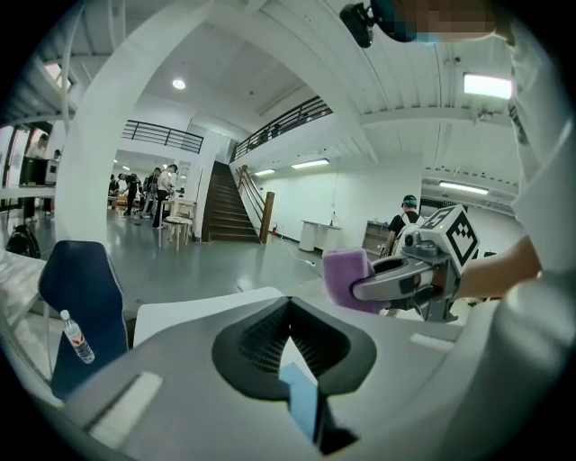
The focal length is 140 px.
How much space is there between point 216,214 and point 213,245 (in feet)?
3.356

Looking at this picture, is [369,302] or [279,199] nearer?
[369,302]

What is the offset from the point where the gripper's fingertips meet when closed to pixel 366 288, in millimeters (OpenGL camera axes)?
(83, -15, -27)

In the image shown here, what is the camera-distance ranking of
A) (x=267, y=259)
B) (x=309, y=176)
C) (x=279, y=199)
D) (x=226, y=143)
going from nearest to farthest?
(x=267, y=259) → (x=309, y=176) → (x=279, y=199) → (x=226, y=143)

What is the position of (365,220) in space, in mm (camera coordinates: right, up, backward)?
(1667, 201, -2659)

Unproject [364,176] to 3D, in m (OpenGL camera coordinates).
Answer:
(1.749, 1.214, -2.718)

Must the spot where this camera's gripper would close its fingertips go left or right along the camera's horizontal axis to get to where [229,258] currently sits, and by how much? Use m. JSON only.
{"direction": "left", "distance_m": 0.895}

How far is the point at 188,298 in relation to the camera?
3.044 ft

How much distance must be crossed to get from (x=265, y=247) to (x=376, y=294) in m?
2.937

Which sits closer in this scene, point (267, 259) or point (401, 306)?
point (401, 306)

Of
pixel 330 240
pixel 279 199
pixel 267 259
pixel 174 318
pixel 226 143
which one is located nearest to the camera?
pixel 174 318

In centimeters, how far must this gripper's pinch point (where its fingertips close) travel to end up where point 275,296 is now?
57.9

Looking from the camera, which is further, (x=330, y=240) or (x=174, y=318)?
(x=330, y=240)

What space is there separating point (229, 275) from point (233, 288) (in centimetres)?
28.3

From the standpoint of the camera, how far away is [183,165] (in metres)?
4.231

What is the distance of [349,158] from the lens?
2965 millimetres

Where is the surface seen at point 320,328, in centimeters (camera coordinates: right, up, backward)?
(1.8, -5.3, -6.3)

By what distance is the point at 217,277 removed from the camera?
1.371 metres

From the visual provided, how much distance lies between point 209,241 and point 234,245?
0.504m

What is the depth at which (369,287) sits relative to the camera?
0.135 meters

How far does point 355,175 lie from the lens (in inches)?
112.46

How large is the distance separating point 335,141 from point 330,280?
3.197 meters

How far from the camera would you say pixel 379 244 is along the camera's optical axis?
235.2cm

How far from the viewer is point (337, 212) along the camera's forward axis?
311.4 centimetres

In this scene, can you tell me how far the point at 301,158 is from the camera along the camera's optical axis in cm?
361.9

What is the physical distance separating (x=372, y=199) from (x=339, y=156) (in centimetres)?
141.4

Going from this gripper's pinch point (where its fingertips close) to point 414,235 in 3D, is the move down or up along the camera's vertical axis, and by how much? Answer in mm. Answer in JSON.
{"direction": "up", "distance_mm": 45}
